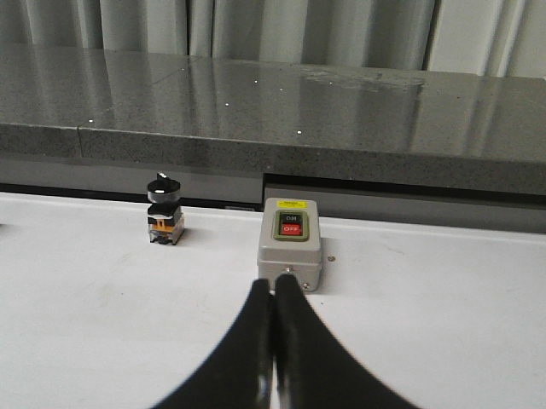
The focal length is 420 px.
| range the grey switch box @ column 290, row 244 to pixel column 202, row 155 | 0.18m |
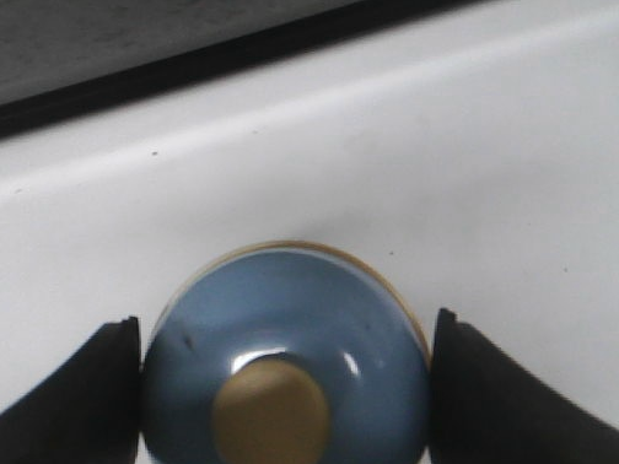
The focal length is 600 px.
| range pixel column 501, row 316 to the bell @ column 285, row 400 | 0.14m |
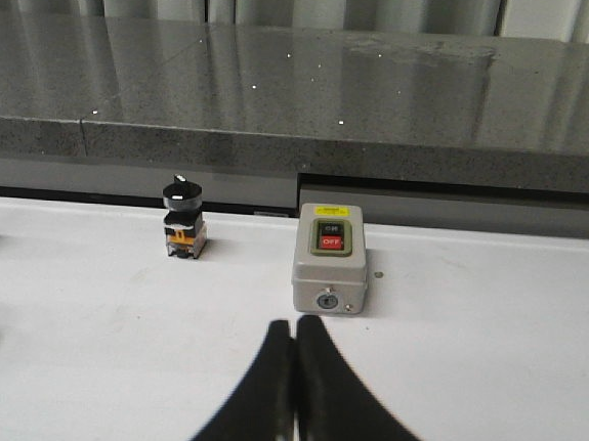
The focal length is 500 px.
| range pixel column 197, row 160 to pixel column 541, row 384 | 0.36m |
